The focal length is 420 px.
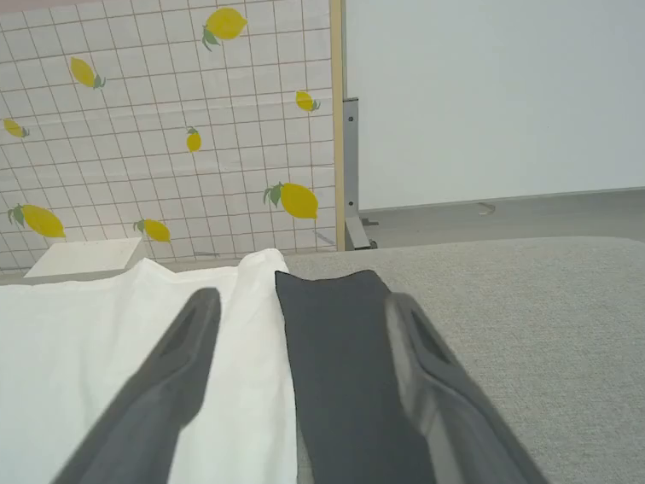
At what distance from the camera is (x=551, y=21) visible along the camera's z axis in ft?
3.114

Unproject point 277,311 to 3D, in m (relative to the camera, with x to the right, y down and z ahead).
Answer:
(-0.038, 0.059, 0.354)

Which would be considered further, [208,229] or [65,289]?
[208,229]

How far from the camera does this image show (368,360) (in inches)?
11.65

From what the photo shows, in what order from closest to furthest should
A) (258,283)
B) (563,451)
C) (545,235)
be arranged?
(563,451) → (258,283) → (545,235)

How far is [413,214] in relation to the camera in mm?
1201

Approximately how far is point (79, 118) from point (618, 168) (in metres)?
1.292

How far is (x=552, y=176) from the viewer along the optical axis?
1.138m

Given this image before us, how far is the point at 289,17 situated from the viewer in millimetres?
759

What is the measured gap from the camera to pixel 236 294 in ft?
1.237

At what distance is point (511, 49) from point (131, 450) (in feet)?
3.643

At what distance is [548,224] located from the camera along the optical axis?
1.169m

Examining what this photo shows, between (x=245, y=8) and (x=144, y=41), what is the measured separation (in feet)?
0.638

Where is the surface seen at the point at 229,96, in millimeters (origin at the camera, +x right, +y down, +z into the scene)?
(-180, -282, 816)

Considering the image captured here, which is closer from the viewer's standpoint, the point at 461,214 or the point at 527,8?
the point at 527,8

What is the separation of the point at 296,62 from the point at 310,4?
0.097m

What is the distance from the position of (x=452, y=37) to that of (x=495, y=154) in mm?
308

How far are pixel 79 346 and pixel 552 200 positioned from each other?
129.5cm

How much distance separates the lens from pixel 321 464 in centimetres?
23.1

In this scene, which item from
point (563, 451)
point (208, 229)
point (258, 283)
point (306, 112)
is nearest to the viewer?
point (563, 451)

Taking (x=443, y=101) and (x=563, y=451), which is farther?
(x=443, y=101)

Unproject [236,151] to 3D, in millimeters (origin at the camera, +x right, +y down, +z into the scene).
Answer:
(-179, -187, 872)

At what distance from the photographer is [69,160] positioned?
0.854 meters
